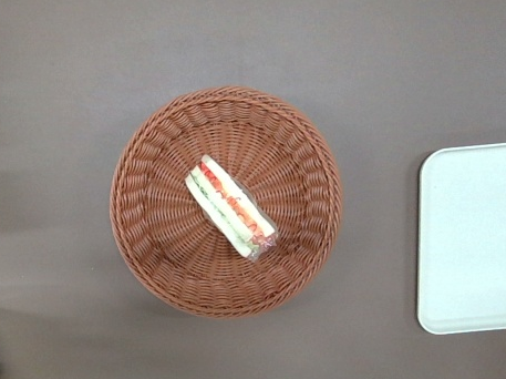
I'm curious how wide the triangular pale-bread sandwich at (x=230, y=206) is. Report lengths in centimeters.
Approximately 5.3 cm.
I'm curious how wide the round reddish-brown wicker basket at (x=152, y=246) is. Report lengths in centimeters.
Approximately 29.3 cm.
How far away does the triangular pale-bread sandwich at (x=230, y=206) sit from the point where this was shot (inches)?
I'd estimate 19.9 in.
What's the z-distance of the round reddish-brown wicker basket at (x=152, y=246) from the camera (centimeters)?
Somewhere near 59.7 cm.
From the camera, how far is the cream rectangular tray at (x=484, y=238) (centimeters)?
Estimated at 60.1 cm.
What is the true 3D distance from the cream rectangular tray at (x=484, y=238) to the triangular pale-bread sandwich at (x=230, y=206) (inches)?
They're about 14.9 in apart.
